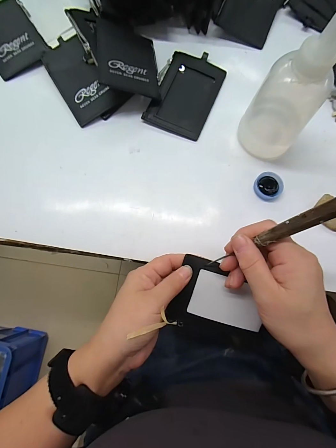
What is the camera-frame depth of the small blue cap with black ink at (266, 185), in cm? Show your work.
Opposite edges: (253, 186), (283, 186)
Real size across the line of sight ≈ 3.5 cm
Apparent size = 283 - 253 = 30 px
Focal length ≈ 240 px
Depth = focal length · real size / apparent size = 240 · 3.5 / 30 = 28.0 cm
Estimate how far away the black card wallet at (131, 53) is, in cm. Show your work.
Opposite edges: (98, 17), (157, 99)
Real size across the line of sight ≈ 12.3 cm
Apparent size = √((157 - 98)² + (99 - 17)²) = 101 px
Depth = focal length · real size / apparent size = 240 · 12.3 / 101 = 29.2 cm
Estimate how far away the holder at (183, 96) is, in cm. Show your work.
Opposite edges: (204, 52), (168, 132)
Real size across the line of sight ≈ 11.1 cm
Apparent size = √((204 - 168)² + (132 - 52)²) = 88 px
Depth = focal length · real size / apparent size = 240 · 11.1 / 88 = 30.3 cm
